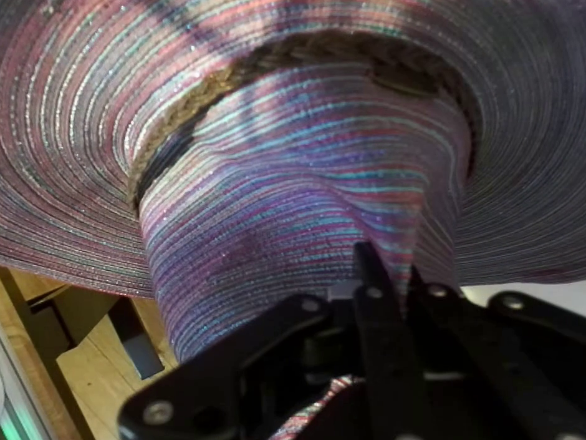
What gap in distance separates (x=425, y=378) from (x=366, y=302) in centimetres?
3.3

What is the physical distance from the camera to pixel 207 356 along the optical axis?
10.1 centimetres

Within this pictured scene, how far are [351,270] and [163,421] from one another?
3.37 inches

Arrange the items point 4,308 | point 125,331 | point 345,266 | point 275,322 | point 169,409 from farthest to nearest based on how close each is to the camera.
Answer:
point 125,331, point 4,308, point 345,266, point 275,322, point 169,409

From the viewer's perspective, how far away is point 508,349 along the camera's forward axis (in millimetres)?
95

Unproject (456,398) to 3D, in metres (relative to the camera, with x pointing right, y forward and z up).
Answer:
(0.032, 0.090, -0.035)

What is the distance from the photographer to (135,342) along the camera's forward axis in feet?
4.980

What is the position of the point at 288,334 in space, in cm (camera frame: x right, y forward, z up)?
(-0.1, 10.8, -2.7)

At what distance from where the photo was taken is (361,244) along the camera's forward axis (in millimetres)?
160

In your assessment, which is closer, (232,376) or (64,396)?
(232,376)

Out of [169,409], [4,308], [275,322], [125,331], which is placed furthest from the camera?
[125,331]

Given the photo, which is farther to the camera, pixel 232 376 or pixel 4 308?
pixel 4 308

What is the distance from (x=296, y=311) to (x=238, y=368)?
0.084 feet

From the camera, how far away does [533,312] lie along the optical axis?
4.53 inches

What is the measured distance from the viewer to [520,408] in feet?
0.249

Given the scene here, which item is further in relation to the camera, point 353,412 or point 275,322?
point 275,322

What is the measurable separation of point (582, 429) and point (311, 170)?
0.105 metres

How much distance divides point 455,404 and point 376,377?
0.016 metres

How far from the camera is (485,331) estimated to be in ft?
0.334

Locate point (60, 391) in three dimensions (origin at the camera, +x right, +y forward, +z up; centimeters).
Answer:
(-37.0, 73.0, -27.2)

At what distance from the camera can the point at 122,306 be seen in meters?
1.501

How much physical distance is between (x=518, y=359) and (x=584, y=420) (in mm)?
19

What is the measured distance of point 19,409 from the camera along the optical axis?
0.659m
